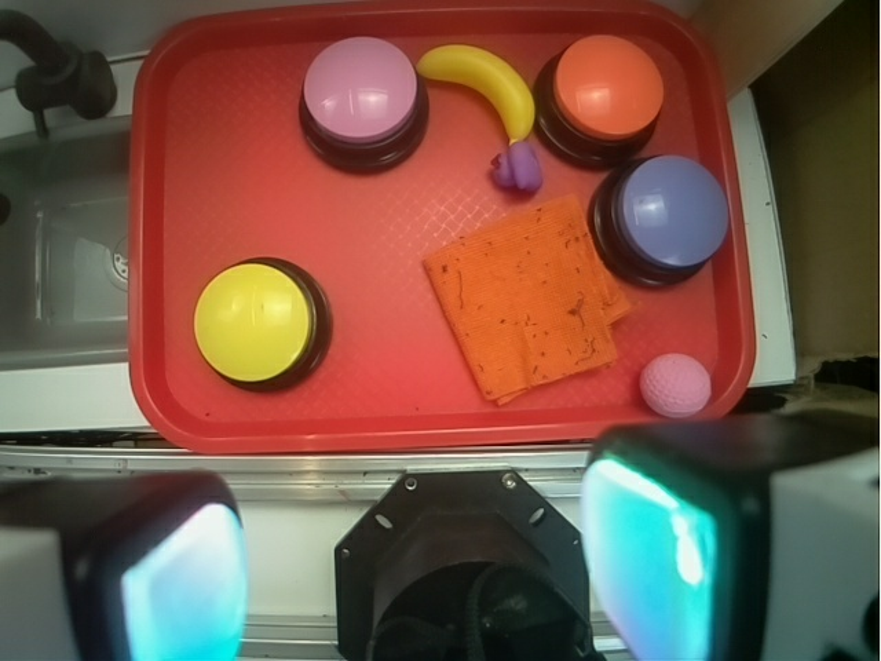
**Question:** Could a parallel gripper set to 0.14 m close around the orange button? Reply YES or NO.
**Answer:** YES.

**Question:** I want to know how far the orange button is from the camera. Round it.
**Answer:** 0.28 m.

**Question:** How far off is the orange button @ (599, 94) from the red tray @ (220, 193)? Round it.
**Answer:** 0.26 m.

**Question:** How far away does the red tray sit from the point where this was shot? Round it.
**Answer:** 0.31 m.

